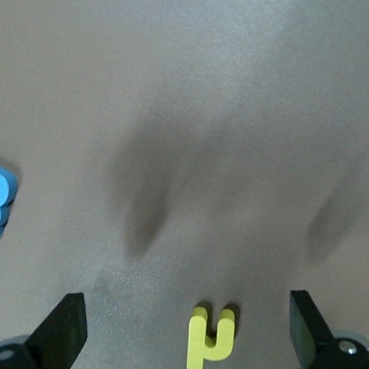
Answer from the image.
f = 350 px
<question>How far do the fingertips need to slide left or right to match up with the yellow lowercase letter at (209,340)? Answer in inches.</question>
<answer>0.4 in to the right.</answer>
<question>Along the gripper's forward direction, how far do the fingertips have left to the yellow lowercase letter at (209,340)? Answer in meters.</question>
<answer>0.011 m.</answer>
